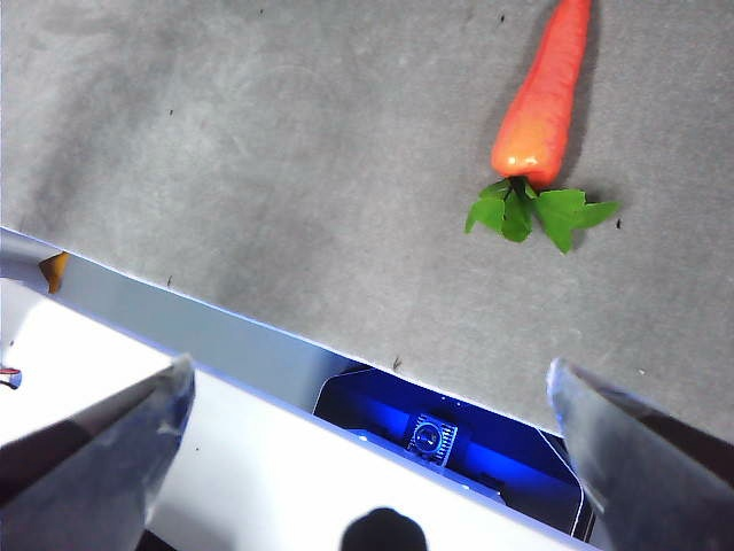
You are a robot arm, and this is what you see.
Estimate the left/right move needed to align the gripper with the carrot seen at (544,93). [inches]
Best guess: 4.0 inches to the right.
how far in front of the tool tip is the carrot seen at (544,93), along the approach
[inches]
About 8.3 inches along the axis.
up or down, tool frame, gripper line to the carrot seen at (544,93), how far
[inches]
Should be 2.4 inches up.
